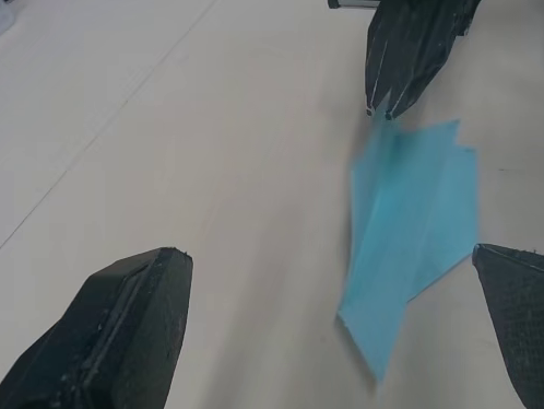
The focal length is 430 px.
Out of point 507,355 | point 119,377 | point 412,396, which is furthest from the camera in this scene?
point 412,396

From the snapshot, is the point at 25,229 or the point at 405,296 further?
the point at 25,229

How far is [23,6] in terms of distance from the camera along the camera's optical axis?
1.841 ft

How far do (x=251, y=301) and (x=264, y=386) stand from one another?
4.1cm

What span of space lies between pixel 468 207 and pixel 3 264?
27.2cm

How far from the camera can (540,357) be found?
0.071 meters

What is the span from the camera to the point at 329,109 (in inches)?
10.87

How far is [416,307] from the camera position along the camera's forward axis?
0.588 ft

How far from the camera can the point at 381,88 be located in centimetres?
18.0

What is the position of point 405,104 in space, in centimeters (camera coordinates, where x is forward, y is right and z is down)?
(17.7, 5.5, -4.1)

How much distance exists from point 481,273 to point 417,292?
3.61 inches

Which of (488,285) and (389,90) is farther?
(389,90)

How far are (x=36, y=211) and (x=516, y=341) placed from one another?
0.986 feet

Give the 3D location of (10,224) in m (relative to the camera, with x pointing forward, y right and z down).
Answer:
(0.295, -0.175, 0.014)

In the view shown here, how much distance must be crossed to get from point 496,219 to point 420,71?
0.080 m

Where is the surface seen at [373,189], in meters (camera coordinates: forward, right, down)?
(0.220, 0.052, -0.008)

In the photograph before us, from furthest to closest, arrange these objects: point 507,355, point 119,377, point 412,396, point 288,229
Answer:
point 288,229
point 412,396
point 507,355
point 119,377

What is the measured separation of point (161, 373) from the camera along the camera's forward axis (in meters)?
0.078

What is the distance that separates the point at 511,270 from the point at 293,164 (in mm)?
183

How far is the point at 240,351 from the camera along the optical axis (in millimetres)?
191

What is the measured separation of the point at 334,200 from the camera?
228mm

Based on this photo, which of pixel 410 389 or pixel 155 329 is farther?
pixel 410 389

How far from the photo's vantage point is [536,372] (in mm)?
72
